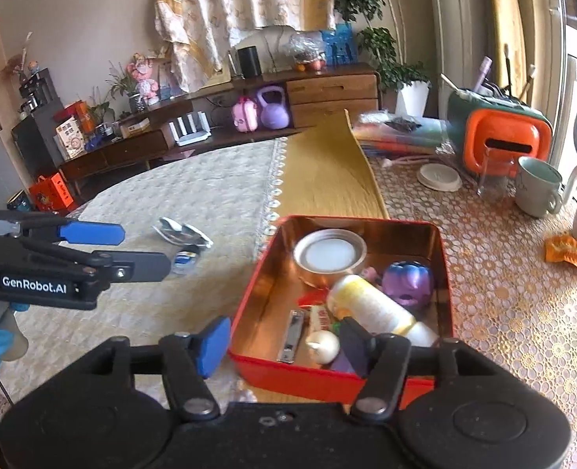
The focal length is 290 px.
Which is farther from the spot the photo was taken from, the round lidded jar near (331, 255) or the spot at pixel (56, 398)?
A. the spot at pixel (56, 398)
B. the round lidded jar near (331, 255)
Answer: B.
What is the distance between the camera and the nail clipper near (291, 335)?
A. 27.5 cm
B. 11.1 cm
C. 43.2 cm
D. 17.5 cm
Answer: A.
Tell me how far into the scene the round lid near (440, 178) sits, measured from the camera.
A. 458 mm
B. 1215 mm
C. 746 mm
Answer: A.
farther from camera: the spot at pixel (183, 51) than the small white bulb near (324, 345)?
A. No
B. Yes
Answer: B.
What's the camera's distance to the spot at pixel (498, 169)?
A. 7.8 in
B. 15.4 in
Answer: B.
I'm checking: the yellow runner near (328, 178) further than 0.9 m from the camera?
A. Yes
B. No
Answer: B.
